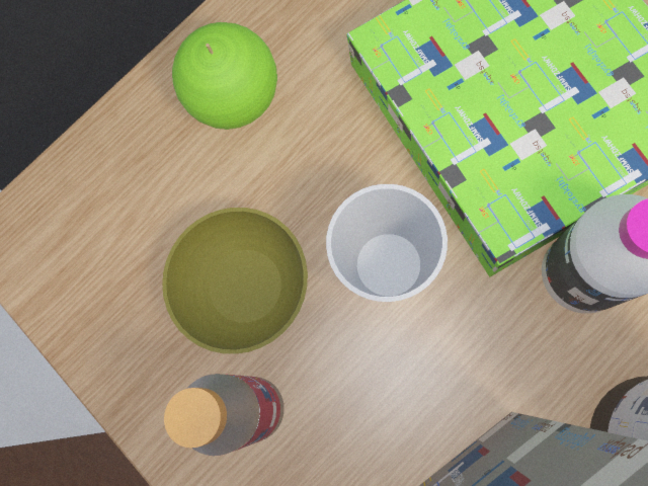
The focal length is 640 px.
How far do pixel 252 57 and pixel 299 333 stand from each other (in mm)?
204

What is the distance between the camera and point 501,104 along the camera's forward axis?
0.448m

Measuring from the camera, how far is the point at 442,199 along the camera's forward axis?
475 millimetres

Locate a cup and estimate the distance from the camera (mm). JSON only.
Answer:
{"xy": [387, 242], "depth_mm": 482}

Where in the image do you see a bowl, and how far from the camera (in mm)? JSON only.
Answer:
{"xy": [235, 280], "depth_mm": 489}

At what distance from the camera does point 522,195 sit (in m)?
0.432

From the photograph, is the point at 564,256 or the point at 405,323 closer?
the point at 564,256

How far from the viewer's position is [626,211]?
0.353m

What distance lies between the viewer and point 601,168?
43.0 centimetres

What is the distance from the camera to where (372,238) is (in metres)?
0.483

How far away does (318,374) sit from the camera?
18.52 inches

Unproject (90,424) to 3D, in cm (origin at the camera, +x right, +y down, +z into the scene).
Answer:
(-49.1, 38.3, 135.8)

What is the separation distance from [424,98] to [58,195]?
0.995 ft

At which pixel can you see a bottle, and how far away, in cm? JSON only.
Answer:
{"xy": [224, 413], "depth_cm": 34.0}

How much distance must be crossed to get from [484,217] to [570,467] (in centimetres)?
22.3

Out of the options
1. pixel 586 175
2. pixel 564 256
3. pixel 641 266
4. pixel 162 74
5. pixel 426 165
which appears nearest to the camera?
pixel 641 266

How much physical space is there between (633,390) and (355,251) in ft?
0.663

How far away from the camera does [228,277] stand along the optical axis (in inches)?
19.29

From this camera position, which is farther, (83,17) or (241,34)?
(83,17)

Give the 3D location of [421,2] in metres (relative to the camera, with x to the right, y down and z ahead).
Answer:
(0.072, -0.176, 0.472)
